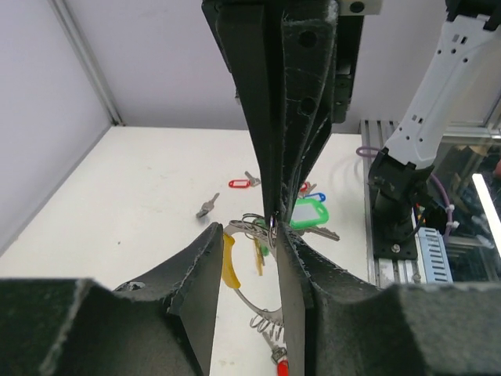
1. How far left/right must the TCP travel to sit in line with the small grey key @ [279, 352]?
right 4.0 cm
2. What forward advance puts the fingertips level with the small grey key @ [279, 352]?
2.0 cm
